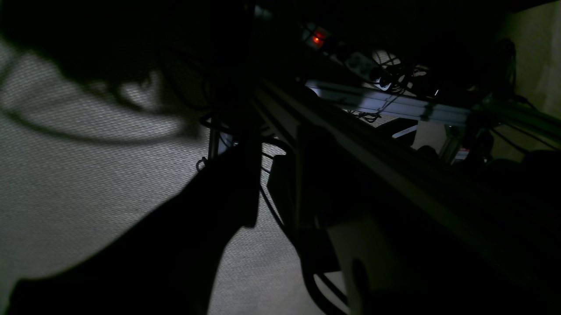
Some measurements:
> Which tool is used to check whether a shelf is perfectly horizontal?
A spirit level
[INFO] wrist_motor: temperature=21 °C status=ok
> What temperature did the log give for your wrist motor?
The log gave a wrist motor temperature of 21 °C.
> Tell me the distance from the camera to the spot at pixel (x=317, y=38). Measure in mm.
559
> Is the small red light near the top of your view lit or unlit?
The small red light is lit.
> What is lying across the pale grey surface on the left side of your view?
A dark cable and its shadow lie across the pale grey surface.
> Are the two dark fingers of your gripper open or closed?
Your gripper is open, with a gap between its two dark fingers.
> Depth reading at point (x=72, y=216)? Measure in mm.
638
